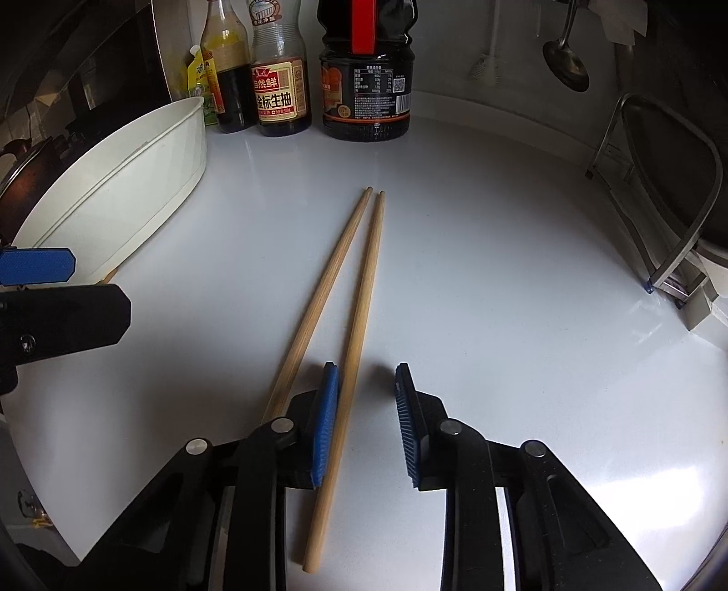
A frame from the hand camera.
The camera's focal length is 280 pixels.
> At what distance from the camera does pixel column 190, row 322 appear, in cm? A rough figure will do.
14cm
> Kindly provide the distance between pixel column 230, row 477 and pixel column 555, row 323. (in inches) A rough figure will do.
7in
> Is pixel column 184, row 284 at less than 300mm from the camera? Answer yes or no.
yes
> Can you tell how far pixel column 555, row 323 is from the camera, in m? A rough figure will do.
0.14m
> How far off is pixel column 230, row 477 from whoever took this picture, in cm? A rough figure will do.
6cm
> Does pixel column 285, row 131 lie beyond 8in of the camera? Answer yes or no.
yes
